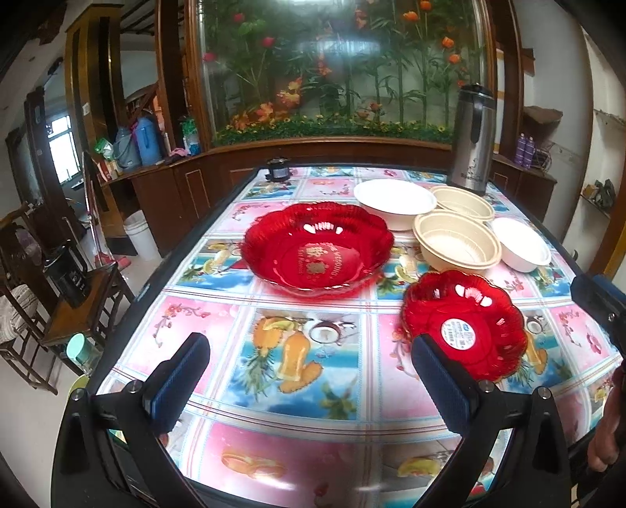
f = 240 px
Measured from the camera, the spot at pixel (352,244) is 370 mm away.
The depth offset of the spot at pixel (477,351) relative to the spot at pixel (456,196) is -241 mm.
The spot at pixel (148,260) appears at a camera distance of 1667 mm.
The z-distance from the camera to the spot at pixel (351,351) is 230 mm.
